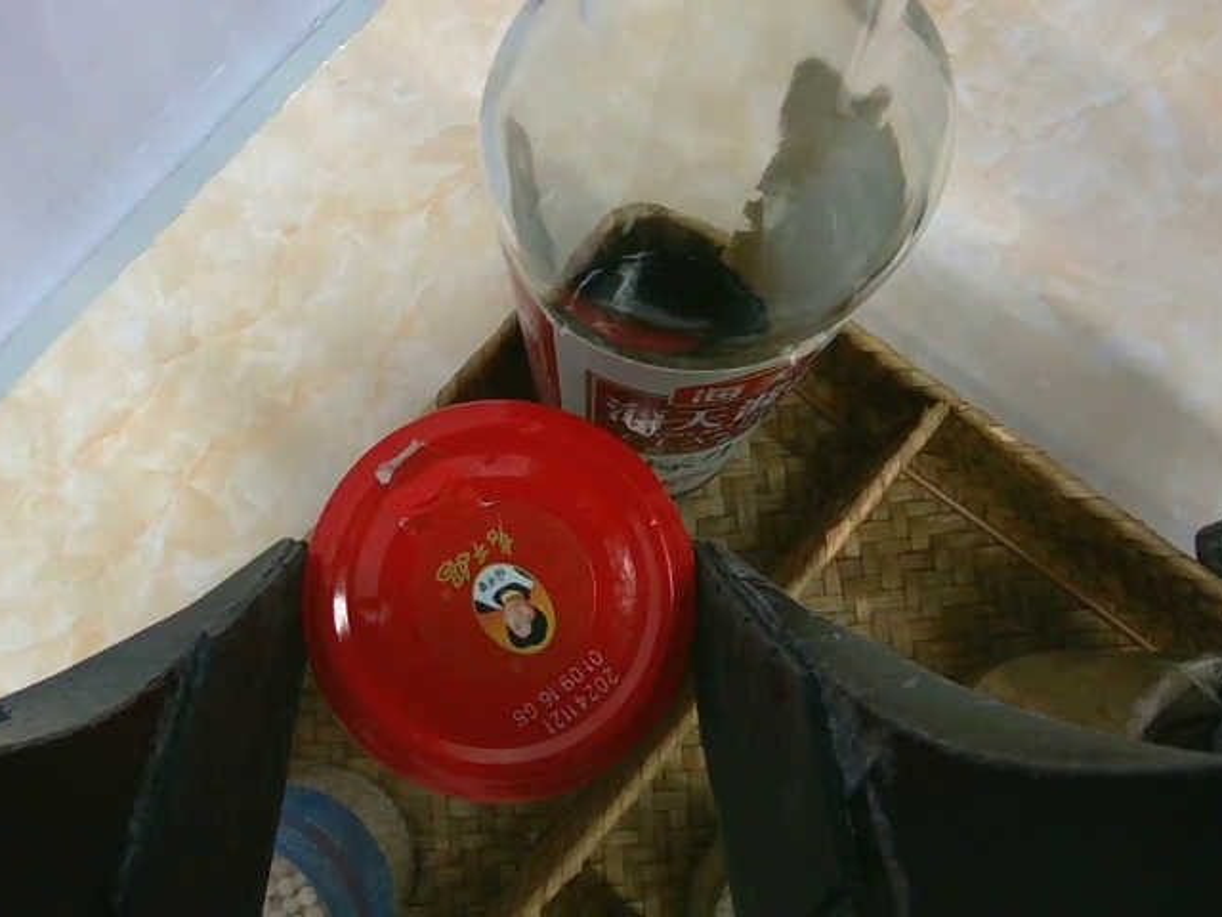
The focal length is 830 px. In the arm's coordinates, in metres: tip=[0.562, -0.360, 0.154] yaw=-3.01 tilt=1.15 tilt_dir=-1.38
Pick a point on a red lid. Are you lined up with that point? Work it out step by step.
Red lid: pixel (499, 581)
Going straight down, the gripper lands at: (498, 566)
Offset right in the image ≈ 0.003 m
Offset up in the image ≈ -0.006 m
Image right, in the arm's axes = (cos(yaw), sin(yaw)) = (cos(-3.01), sin(-3.01)) = (-0.991, -0.131)
Image up, in the arm's axes = (-sin(yaw), cos(yaw)) = (0.131, -0.991)
Move = offset right × image right + offset up × image up = 0.003 × (-0.991, -0.131) + (-0.006) × (0.131, -0.991) = (-0.004, 0.006) m
New position = tip + move = (0.562, -0.360) + (-0.004, 0.006) = (0.558, -0.354) m
Length of the move = √((-0.004)² + 0.006²) = 0.007 m
Lined up (within 0.02 m)? 0.007 < 0.02, so yes
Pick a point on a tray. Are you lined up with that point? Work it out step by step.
Tray: pixel (909, 516)
Going straight down, the gripper lands at: (498, 566)
Offset right in the image ≈ 0.117 m
Offset up in the image ≈ 0.032 m
Image right, in the arm's axes = (cos(yaw), sin(yaw)) = (cos(-3.01), sin(-3.01)) = (-0.991, -0.131)
Image up, in the arm's axes = (-sin(yaw), cos(yaw)) = (0.131, -0.991)
Move = offset right × image right + offset up × image up = 0.117 × (-0.991, -0.131) + 0.032 × (0.131, -0.991) = (-0.112, -0.047) m
New position = tip + move = (0.562, -0.360) + (-0.112, -0.047) = (0.450, -0.407) m
Length of the move = √((-0.112)² + (-0.047)²) = 0.121 m
Lined up (within 0.02 m)? 0.121 ≥ 0.02, so no
